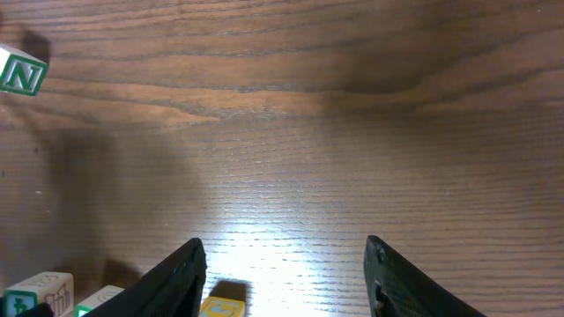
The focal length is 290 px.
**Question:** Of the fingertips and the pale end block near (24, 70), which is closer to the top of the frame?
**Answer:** the pale end block near (24, 70)

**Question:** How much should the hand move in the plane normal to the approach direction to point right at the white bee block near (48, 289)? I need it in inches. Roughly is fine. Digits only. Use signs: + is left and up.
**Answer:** 7, -4

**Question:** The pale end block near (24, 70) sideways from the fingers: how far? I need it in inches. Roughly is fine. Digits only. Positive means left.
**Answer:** 8

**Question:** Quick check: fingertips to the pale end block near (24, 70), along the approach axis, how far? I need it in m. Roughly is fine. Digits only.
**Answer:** 0.15

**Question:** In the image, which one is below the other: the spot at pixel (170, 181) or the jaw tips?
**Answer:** the jaw tips

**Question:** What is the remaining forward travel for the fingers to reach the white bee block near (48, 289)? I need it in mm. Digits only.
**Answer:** 79

